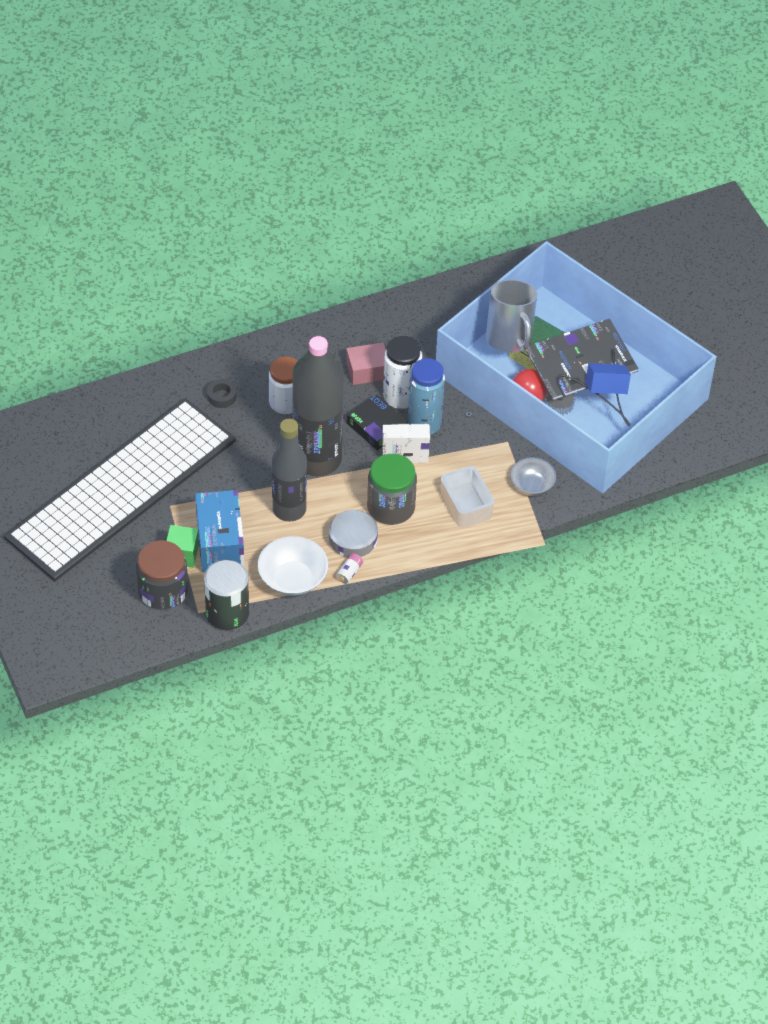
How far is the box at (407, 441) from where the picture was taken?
Around 4.69 metres

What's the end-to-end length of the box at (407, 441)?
Around 0.08 metres

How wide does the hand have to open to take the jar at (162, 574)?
Around 0.08 metres

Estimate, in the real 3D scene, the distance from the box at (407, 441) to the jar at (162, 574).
Around 0.52 metres

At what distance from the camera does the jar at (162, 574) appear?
Around 4.47 metres

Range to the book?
Around 4.77 metres

